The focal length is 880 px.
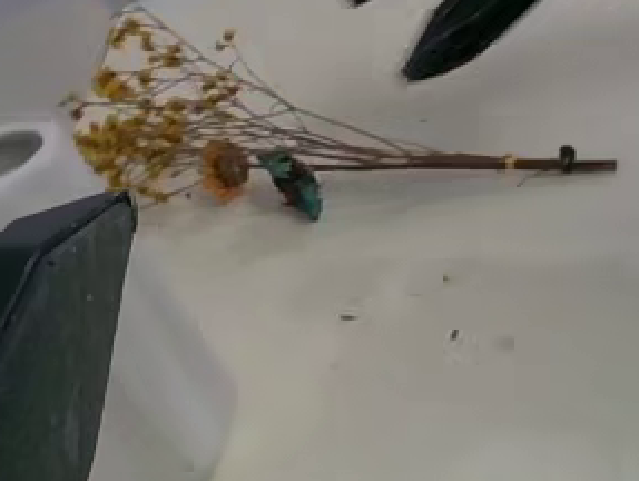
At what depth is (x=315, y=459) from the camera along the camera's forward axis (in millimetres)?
351

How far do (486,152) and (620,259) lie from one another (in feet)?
0.359

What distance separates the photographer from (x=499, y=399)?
35.1 centimetres

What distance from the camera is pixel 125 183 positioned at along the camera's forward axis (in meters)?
0.499

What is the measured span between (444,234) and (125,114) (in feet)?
0.612

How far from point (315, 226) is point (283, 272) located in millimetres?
36

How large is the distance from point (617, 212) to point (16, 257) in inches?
14.70

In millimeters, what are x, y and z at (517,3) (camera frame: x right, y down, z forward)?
(80, -96, 345)

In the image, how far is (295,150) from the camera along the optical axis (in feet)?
1.687

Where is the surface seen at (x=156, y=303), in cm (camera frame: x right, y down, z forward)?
(-6.2, 2.4, 34.2)

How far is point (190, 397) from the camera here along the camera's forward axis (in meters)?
0.359

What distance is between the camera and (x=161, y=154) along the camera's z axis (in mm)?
495

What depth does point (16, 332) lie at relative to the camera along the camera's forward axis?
0.073 metres

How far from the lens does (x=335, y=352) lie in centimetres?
39.2

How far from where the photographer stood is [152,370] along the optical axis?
13.51 inches

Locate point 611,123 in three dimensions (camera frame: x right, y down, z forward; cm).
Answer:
(15.8, -6.4, 46.6)
